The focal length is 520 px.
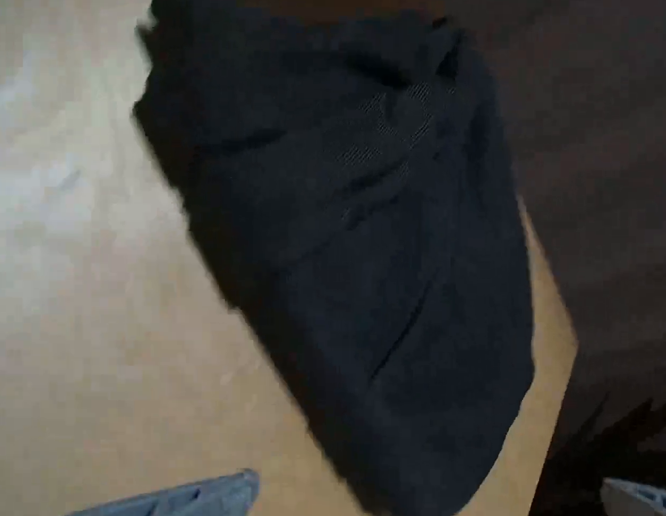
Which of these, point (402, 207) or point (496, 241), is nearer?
point (402, 207)

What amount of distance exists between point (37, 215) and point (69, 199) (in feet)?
0.043

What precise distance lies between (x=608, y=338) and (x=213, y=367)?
1.081 meters

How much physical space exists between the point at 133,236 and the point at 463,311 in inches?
6.47

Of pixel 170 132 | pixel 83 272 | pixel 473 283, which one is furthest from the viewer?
pixel 473 283

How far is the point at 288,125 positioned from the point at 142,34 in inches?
3.06

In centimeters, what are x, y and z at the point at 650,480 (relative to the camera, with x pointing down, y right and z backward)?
(43.3, 62.1, -87.8)

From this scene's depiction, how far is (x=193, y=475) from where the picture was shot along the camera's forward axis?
180 millimetres

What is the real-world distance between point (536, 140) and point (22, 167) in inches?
39.94

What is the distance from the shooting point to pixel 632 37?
881mm

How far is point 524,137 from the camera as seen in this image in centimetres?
104.0

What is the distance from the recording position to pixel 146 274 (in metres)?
0.196

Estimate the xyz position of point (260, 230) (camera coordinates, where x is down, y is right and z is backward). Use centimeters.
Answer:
(-1.1, -2.8, -20.3)

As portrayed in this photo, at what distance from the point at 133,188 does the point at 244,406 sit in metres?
0.092

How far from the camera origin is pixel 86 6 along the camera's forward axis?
21.4 centimetres

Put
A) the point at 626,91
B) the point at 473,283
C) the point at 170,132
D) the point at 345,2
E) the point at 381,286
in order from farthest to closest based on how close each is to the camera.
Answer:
the point at 626,91
the point at 345,2
the point at 473,283
the point at 381,286
the point at 170,132

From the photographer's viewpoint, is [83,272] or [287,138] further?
[287,138]

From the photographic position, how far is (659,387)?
1.028 m

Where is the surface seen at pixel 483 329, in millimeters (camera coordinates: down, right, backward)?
(38, 83, -284)

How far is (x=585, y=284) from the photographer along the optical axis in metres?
1.054

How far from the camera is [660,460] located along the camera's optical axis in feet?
2.860

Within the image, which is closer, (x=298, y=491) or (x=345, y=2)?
(x=298, y=491)

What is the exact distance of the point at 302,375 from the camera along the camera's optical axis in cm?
22.0
